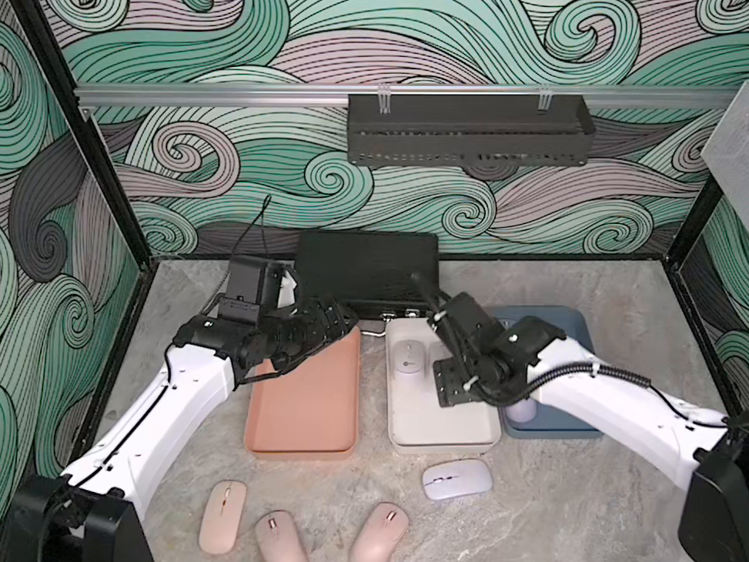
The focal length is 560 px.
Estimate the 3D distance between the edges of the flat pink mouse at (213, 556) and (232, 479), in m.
0.111
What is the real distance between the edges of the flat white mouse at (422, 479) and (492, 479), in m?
0.115
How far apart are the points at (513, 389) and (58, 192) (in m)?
0.836
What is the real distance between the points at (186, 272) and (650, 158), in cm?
98.1
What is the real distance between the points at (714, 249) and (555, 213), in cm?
32.2
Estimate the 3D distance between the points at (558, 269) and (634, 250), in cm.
19.1
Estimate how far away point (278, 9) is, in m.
0.881
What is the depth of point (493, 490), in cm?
89.7
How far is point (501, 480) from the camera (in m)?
0.911
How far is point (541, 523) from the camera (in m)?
0.870
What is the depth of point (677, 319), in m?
1.142
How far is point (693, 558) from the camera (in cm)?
50.3
